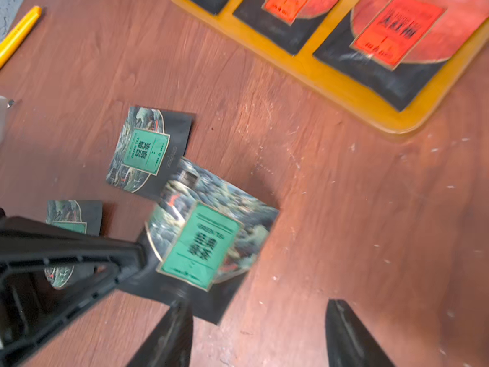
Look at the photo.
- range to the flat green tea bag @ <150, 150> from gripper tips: 21.2 cm
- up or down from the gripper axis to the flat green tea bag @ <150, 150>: down
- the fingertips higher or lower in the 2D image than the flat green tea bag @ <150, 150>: lower
